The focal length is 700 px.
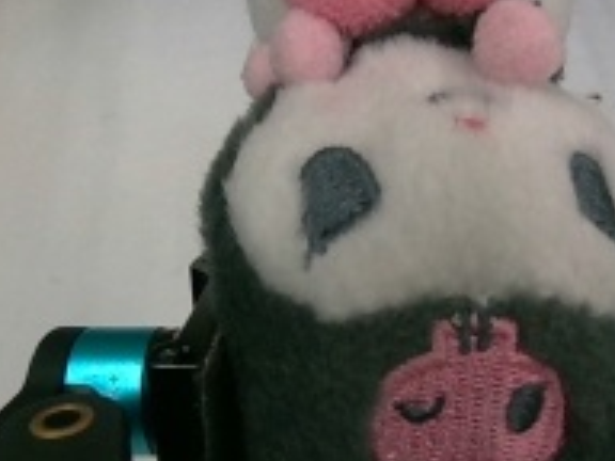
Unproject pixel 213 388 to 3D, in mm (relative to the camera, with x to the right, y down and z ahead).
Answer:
(-8, 14, 62)

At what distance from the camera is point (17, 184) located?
10.86 inches

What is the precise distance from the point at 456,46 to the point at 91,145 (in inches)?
9.45

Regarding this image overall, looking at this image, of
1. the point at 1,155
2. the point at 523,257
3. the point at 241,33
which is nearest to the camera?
the point at 523,257

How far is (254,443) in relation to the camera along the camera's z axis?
61mm

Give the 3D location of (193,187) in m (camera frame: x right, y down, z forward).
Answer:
(-0.042, -0.016, 0.269)

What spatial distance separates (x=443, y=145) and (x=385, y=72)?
0.01 m

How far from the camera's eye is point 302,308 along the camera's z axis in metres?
0.05

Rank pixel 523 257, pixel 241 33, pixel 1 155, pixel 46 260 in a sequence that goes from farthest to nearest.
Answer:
pixel 241 33, pixel 1 155, pixel 46 260, pixel 523 257

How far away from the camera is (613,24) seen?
300 mm

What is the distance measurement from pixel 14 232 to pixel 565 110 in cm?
23.9

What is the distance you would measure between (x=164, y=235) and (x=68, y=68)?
0.10 meters

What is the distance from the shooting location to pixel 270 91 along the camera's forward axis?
68 mm

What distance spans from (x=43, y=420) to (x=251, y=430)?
0.068 feet

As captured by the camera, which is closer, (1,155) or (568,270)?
(568,270)

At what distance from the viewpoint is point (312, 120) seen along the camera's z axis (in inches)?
2.46

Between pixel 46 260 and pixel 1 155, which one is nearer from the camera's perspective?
pixel 46 260

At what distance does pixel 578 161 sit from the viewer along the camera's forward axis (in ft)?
0.20

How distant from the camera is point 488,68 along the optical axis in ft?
0.21

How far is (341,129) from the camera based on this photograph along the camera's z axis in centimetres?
6.1

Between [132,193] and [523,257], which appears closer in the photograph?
[523,257]

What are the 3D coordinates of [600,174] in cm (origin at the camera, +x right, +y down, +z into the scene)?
(2.6, -0.5, 6.1)
